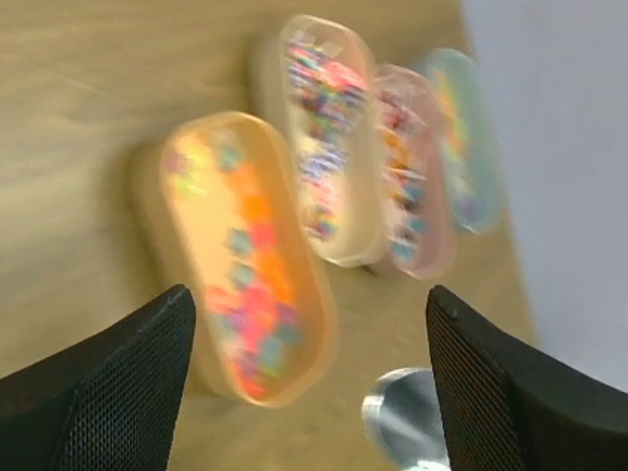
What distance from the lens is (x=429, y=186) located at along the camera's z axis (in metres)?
0.578

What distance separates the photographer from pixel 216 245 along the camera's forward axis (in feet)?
1.327

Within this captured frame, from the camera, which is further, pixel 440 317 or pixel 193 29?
pixel 193 29

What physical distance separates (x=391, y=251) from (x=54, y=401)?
1.421 ft

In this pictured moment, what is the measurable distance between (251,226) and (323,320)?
0.087 m

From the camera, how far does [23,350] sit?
1.027ft

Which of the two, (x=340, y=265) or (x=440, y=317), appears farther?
(x=340, y=265)

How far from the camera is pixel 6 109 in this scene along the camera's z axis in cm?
31.3

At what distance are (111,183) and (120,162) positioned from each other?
0.015 m

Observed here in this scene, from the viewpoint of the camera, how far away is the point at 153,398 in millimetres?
117

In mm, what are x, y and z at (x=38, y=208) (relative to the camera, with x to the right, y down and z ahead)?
(-151, -15, 323)

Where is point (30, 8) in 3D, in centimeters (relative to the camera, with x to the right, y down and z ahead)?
(-15.7, -12.6, 32.5)

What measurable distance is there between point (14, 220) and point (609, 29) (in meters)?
0.663

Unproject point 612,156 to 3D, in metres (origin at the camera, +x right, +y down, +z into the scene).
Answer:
(0.371, -0.098, 0.711)

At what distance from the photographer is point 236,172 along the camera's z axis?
0.419 metres

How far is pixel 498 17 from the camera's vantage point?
742mm

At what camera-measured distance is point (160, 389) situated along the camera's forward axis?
122mm

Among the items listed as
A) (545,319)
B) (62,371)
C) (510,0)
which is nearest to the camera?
(62,371)

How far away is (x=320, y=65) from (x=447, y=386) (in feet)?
1.238

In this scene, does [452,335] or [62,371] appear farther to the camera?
[452,335]

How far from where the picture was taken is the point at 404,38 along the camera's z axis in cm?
61.5

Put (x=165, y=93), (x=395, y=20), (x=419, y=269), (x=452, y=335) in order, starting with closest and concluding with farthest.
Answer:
1. (x=452, y=335)
2. (x=165, y=93)
3. (x=419, y=269)
4. (x=395, y=20)

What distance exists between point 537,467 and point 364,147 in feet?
1.471
